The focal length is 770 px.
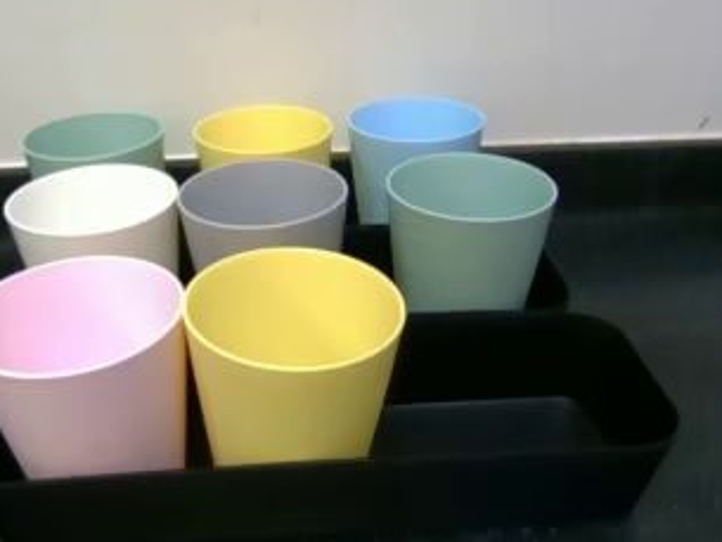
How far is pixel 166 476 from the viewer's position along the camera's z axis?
0.259 meters

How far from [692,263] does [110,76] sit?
38.9 cm

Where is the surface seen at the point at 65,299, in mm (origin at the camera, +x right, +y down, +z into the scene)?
(-115, 11, 291)

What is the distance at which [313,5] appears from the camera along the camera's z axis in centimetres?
46.7

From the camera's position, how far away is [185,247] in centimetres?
38.3

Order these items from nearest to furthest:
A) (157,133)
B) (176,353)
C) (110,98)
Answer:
(176,353)
(157,133)
(110,98)

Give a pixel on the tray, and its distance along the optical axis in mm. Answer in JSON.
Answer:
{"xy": [526, 486], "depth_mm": 284}

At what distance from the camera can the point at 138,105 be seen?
19.39 inches

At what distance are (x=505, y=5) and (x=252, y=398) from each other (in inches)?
12.89

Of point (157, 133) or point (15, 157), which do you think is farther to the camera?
point (15, 157)

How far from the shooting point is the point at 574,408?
36.3 centimetres

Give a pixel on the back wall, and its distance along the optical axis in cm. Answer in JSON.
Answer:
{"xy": [526, 1], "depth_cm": 48.0}

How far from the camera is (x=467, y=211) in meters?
0.414

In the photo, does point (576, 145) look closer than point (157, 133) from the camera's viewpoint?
No

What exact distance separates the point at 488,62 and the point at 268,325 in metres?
0.267

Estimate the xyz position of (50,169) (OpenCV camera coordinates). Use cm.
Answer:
(-16.5, -5.4, 40.4)

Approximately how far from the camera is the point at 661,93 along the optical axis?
520 millimetres

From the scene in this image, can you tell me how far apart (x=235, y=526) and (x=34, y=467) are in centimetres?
7.6

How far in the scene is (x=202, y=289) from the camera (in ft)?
0.927
